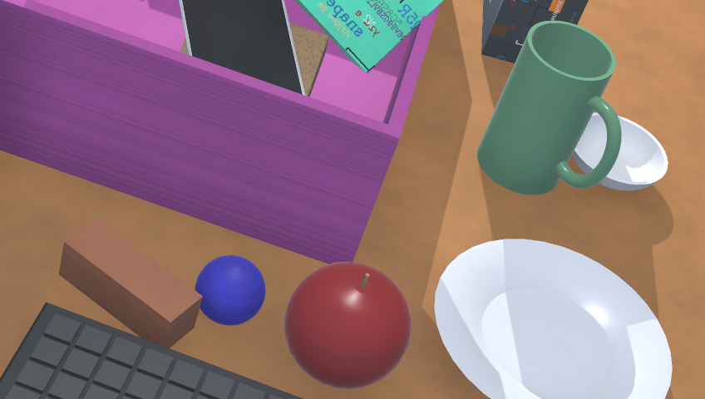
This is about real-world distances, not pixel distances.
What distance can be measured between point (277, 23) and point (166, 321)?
24.9 centimetres

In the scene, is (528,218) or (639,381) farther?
(528,218)

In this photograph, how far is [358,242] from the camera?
879 mm

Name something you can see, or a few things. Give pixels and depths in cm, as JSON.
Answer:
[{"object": "mug", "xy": [550, 111], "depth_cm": 94.6}, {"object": "ball", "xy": [230, 290], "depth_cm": 80.8}]

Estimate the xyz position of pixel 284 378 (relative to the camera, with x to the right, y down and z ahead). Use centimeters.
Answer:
(-4.1, 10.8, 82.0)

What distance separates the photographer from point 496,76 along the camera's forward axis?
1.096 metres

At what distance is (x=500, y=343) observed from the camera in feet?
2.890

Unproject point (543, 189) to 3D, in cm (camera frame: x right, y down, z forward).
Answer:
(14.0, -0.7, 100.2)

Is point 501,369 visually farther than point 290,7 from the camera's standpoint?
No

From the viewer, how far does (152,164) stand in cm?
87.3

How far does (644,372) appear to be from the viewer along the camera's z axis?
0.885 m

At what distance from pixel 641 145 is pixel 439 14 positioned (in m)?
0.205

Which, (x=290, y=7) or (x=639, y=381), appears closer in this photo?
(x=639, y=381)

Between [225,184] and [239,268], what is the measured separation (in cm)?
7.7

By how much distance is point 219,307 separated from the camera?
31.94 inches

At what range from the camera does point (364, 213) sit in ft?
2.828

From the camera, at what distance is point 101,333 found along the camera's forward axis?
78.6cm

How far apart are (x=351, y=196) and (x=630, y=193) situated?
10.88 inches
